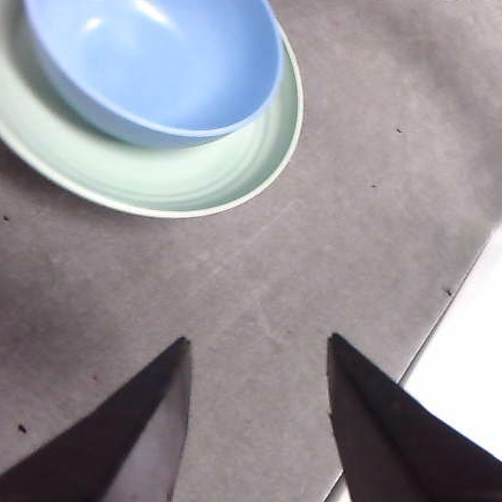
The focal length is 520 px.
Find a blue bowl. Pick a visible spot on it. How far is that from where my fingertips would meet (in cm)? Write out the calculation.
Where the fingertips would meet: pixel (265, 351), depth ~ 12.3 cm
Blue bowl: pixel (158, 43), depth ~ 36.9 cm
Forward = object depth - fingertip depth = 36.9 - 12.3 = 24.6 cm
Right of the fingertips ~ -7.3 cm
Down from the fingertips ~ -15.8 cm
Total distance = sqrt(forward**2 + right**2 + down**2) = sqrt(24.6**2 + (-7.3)**2 + (-15.8)**2) = 30.1 cm
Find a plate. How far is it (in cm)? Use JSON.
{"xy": [204, 179], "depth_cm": 37.1}
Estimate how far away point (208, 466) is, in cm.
29.7
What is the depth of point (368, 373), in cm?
10.0
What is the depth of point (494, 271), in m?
0.457
